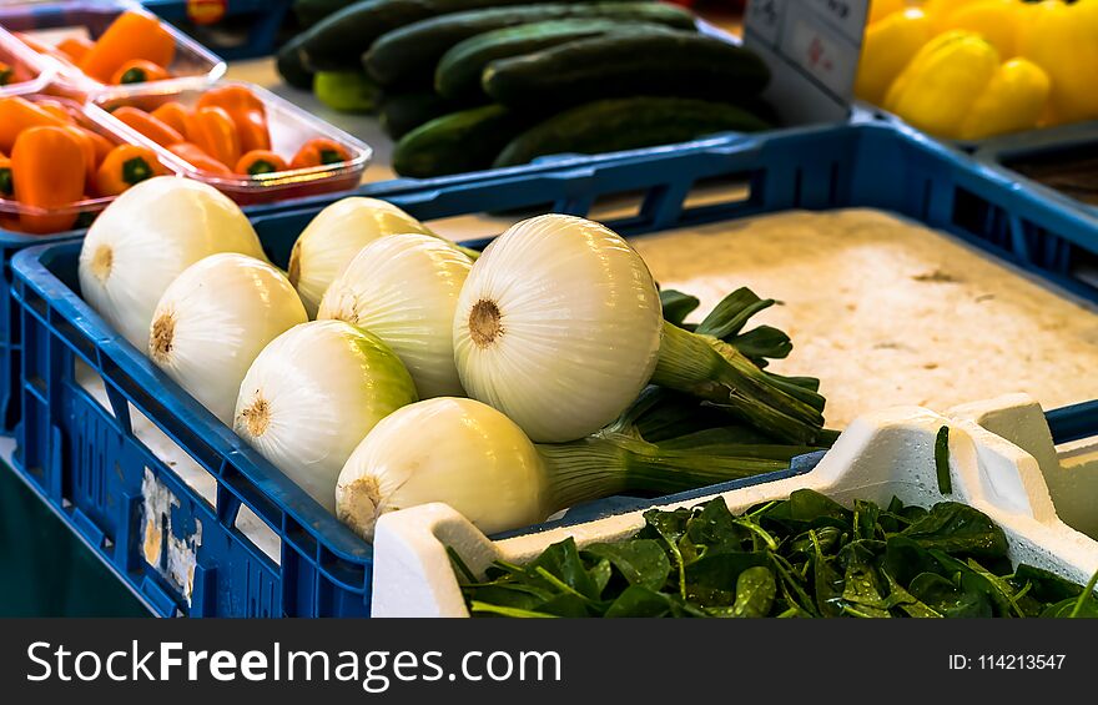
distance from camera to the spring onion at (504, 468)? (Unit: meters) Relative to the camera, the spring onion at (504, 468) sits at a depth of 1.079 m.
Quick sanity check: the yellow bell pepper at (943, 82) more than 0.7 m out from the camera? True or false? True
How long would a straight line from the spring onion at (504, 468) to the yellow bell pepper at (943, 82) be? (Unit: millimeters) Measured in 3D, the distance from the spring onion at (504, 468) to the yellow bell pepper at (943, 82) is 678 mm.
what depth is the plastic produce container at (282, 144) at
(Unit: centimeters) The range from the camera to the plastic produce container at (282, 144) is 156.6 cm.
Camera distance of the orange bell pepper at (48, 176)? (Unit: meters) Relative to the camera, the orange bell pepper at (48, 176) sits at a depth of 1.368 m.
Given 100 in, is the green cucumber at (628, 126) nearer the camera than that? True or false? True
